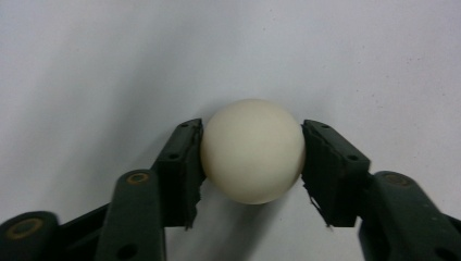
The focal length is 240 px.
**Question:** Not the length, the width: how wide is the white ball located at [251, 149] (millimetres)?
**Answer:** 33 millimetres.

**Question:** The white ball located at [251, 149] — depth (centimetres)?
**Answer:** 6.7 centimetres.

